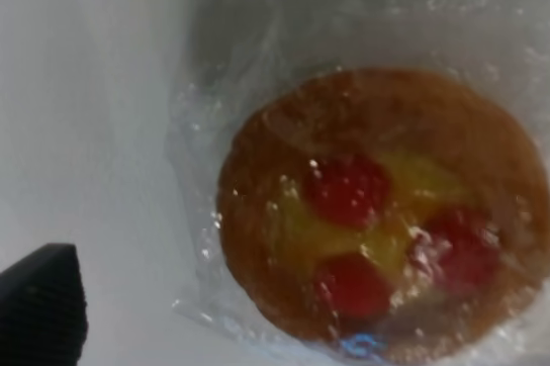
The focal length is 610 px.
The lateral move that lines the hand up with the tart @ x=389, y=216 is 1.0cm to the right.
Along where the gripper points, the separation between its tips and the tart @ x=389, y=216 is 0.6cm.
